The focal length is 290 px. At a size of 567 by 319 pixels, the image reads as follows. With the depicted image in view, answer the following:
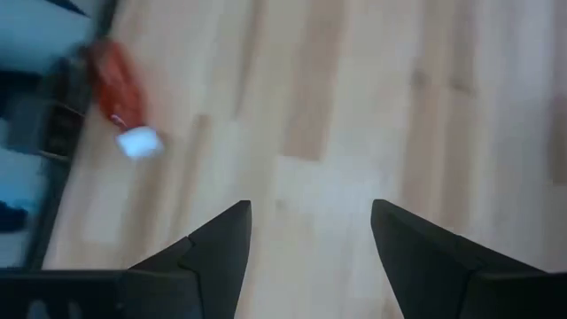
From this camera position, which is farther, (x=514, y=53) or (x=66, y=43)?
(x=514, y=53)

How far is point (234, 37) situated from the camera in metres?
0.311

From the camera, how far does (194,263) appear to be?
0.061 metres

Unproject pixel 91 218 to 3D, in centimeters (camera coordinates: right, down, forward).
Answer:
(-18.1, 5.4, 26.8)

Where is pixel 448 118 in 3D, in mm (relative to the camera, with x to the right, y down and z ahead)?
(188, -48, 327)

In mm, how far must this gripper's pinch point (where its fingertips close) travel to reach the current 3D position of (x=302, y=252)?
191

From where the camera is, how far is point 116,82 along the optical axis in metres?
0.286

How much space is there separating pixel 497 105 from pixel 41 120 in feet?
1.503

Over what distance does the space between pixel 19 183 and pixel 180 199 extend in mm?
143

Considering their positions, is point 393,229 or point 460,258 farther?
point 393,229

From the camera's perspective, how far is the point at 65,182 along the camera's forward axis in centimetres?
26.8

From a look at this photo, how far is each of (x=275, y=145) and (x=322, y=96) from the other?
76 mm

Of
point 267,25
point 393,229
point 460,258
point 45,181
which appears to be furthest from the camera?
point 267,25

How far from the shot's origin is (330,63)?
32.0cm

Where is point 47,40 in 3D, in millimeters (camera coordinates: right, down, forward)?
(-240, -122, 288)

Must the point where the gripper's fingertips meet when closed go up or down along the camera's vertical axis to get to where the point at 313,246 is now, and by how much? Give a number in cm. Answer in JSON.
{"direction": "down", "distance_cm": 6.8}

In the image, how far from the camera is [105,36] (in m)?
0.295

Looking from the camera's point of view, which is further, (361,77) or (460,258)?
(361,77)

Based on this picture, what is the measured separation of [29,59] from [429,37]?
432mm

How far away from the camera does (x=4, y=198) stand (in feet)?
0.847

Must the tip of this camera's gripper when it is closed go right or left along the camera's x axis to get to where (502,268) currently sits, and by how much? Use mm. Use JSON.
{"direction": "right", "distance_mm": 34}

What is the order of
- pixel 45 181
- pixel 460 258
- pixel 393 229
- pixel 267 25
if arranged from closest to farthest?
pixel 460 258, pixel 393 229, pixel 45 181, pixel 267 25

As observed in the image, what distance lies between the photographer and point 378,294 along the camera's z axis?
28.8 cm

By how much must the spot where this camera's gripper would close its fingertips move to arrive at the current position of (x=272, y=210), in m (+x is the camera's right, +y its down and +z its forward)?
(-0.023, 0.031, 0.179)

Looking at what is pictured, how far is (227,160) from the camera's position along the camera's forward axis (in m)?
0.290

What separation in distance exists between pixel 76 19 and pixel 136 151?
0.155 meters

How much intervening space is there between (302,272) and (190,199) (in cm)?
13.1
